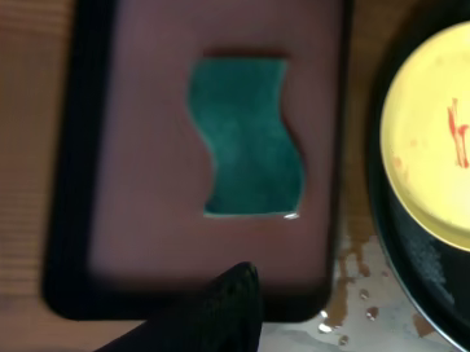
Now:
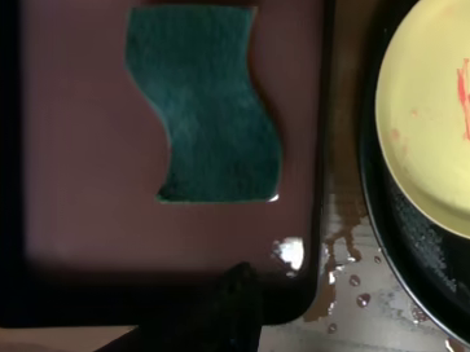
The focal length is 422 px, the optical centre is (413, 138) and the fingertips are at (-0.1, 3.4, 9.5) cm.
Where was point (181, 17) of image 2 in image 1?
[231, 67]
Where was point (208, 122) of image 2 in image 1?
[246, 148]
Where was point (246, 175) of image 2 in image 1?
[275, 191]
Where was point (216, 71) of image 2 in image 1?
[255, 108]
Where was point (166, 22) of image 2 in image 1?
[219, 71]
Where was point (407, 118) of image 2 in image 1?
[407, 148]
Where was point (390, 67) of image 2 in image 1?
[392, 106]
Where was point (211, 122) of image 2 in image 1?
[249, 148]
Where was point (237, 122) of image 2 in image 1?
[269, 148]
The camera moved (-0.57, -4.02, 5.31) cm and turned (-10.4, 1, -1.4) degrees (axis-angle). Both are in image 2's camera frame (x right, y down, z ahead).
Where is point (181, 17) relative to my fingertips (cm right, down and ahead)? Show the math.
Match in image 1: (231, 67)
Lens distortion: small
Without the rotation = (231, 67) rotated by (10.4, -1, 1.4) degrees = (216, -21)
Disparity in y = -21 - 17 = -38 px
Pixels from centre = -21 - 138 = -159 px
Depth = (focal length × move down - pixels from centre × move ahead) / disparity = (422 × (-4.02) - (-159) × 5.31) / (-38) = (-1696.44 - (-844.29)) / (-38) = -852.15 / (-38) = 22.4 cm
Right of the camera = (x - centre x) × depth / focal length = (181 - 413) × 22.4 / 422 = -12.3 cm
Down from the camera = (y - centre y) × depth / focal length = (17 - 138) × 22.4 / 422 = -6.4 cm
Offset = (right, down, depth) - fingertips = (-12.3, -6.4, 22.4) - (-0.1, 3.4, 9.5) = (-12.2, -9.8, 12.9) cm
Between the fingers? no
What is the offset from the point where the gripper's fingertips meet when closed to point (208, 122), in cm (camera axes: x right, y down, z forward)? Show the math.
Match in image 1: (246, 148)
Lens distortion: small
Without the rotation = (246, 148) rotated by (10.4, -1, 1.4) degrees = (236, 66)
Disparity in y = 66 - 122 = -56 px
Pixels from centre = 66 - 138 = -72 px
Depth = (focal length × move down - pixels from centre × move ahead) / disparity = (422 × (-4.02) - (-72) × 5.31) / (-56) = (-1696.44 - (-382.32)) / (-56) = -1314.12 / (-56) = 23.5 cm
Right of the camera = (x - centre x) × depth / focal length = (208 - 413) × 23.5 / 422 = -11.4 cm
Down from the camera = (y - centre y) × depth / focal length = (122 - 138) × 23.5 / 422 = -0.9 cm
Offset = (right, down, depth) - fingertips = (-11.4, -0.9, 23.5) - (-0.1, 3.4, 9.5) = (-11.3, -4.3, 14.0) cm
Between the fingers? no
